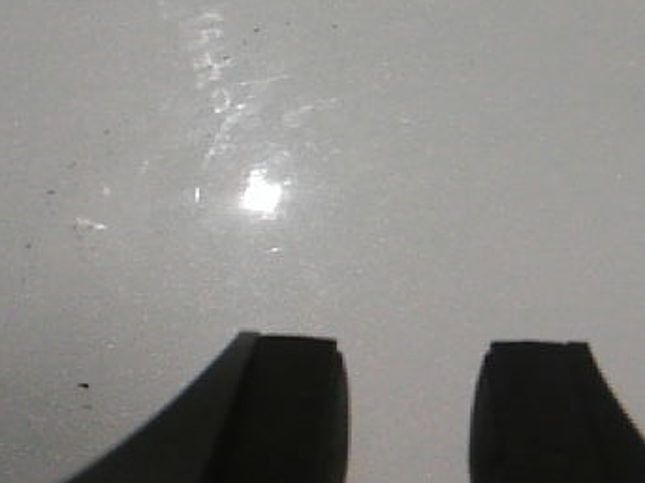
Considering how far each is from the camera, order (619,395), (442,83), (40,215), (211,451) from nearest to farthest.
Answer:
(211,451) → (619,395) → (40,215) → (442,83)

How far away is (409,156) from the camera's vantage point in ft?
1.100

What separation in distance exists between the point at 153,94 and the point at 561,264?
0.160 metres

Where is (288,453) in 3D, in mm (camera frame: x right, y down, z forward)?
(-3, 21, 93)

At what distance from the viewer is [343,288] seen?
0.310m

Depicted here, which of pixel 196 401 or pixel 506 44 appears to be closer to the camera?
pixel 196 401

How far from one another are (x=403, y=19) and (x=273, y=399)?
11.28 inches

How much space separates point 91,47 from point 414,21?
4.88 inches

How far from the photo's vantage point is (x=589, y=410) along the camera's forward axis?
99mm

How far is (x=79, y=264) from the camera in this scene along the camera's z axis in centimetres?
31.2

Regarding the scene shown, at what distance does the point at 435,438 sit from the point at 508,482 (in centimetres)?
20.4

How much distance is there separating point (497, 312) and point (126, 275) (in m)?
0.122

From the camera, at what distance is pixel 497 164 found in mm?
335

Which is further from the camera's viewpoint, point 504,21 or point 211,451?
point 504,21

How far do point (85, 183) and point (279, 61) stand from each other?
0.085 m

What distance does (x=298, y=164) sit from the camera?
13.06 inches

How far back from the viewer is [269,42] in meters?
0.357

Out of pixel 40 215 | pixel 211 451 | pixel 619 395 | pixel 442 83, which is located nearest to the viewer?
pixel 211 451

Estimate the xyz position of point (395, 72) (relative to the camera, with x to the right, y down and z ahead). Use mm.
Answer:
(28, -65, 353)

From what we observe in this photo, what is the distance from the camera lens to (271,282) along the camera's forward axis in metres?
0.310

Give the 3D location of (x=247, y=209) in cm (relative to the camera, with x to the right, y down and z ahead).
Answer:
(-2.6, -1.1, 32.3)

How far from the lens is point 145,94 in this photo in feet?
1.128

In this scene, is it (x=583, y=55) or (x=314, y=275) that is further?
(x=583, y=55)
